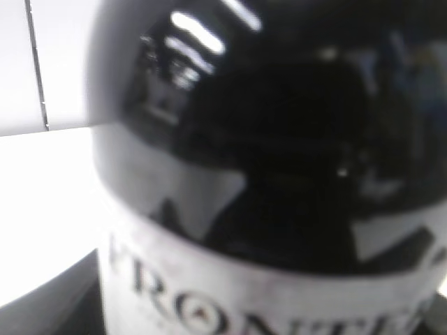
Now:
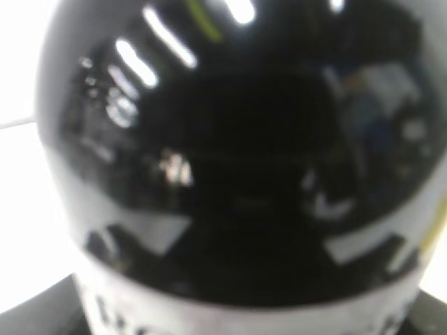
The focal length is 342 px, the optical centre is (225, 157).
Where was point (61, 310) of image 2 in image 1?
on the gripper
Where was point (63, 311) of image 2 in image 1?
on the gripper
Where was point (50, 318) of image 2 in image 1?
on the gripper
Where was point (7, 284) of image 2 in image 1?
out of view
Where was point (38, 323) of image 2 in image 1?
on the gripper
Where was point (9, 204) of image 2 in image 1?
out of view
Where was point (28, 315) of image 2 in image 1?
on the gripper
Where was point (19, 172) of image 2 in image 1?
out of view
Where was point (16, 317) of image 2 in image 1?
on the gripper
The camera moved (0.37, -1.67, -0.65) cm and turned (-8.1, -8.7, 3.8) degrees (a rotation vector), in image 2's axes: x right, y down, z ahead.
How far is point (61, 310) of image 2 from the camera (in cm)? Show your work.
In image 1: it moves with the camera, so can't triangulate
Depth ≈ 6.9 cm
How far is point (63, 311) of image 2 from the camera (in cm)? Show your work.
In image 1: it moves with the camera, so can't triangulate
Depth ≈ 6.9 cm
